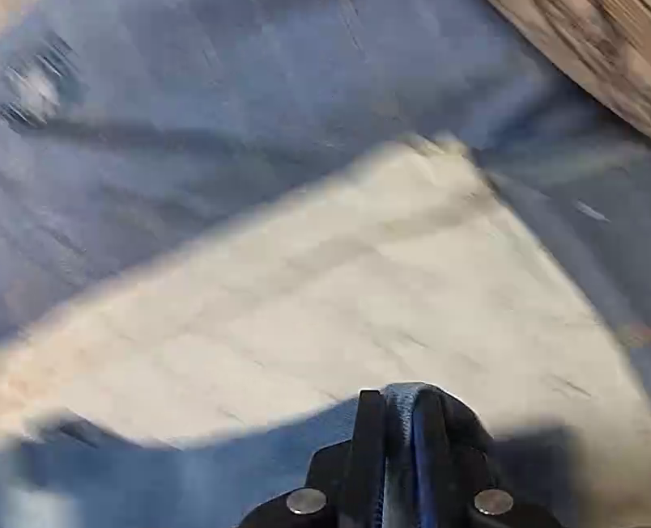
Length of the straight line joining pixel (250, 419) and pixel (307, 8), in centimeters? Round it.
40 cm.
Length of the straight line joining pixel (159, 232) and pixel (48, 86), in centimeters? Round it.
25 cm.
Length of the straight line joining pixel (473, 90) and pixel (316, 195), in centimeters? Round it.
19 cm.
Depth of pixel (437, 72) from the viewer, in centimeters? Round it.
46 cm.
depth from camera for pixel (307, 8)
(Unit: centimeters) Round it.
47 cm.
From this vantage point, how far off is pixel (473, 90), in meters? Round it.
0.46 m.
